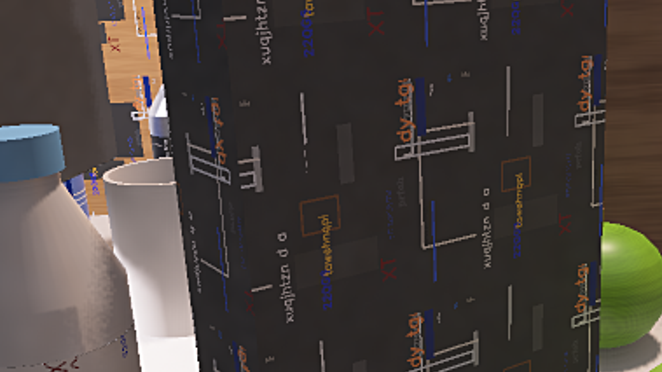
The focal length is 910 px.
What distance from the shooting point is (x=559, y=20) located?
34.8cm

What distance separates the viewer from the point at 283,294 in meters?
0.307

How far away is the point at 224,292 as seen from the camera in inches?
12.73

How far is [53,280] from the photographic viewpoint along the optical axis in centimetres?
29.2

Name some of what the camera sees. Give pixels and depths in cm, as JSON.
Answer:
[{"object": "box", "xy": [388, 240], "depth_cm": 32.5}]

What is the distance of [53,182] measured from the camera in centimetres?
30.3

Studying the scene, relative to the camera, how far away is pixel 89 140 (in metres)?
0.665
